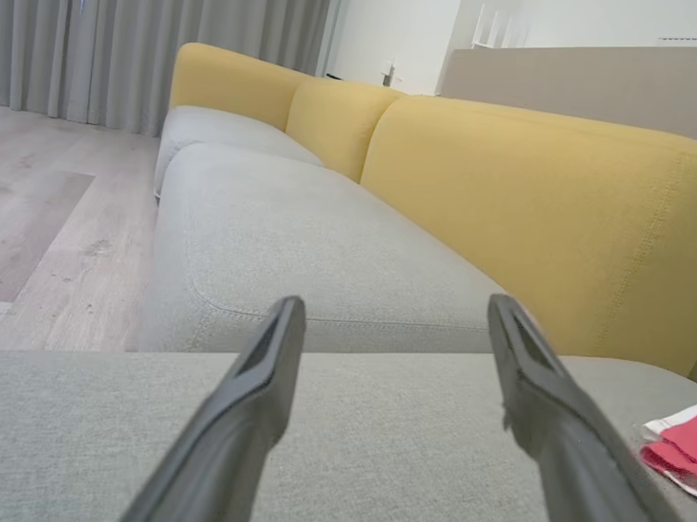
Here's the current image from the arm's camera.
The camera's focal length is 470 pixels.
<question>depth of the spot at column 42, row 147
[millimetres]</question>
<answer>2279 millimeters</answer>
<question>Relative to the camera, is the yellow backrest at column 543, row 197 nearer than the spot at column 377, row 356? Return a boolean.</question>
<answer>false</answer>
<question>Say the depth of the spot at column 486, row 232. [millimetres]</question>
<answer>956 millimeters</answer>
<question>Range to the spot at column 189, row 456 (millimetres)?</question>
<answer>67 millimeters</answer>
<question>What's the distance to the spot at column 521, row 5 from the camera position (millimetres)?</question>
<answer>1806 millimeters</answer>
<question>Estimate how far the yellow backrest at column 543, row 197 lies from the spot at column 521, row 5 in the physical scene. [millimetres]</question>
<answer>1374 millimeters</answer>
